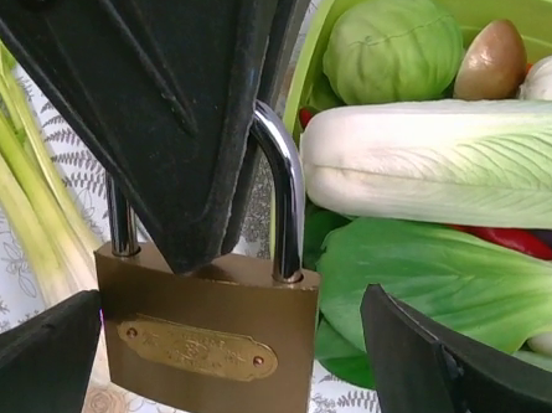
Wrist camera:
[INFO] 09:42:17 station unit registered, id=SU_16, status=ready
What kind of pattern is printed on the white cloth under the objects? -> Leaves and flowers
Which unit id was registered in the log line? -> SU_16
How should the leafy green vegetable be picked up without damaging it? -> Grip it gently by its firm, pale stalk end rather than squeezing the soft leaves.
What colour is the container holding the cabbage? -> The container is bright green.
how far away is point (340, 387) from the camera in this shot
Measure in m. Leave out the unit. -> 0.388
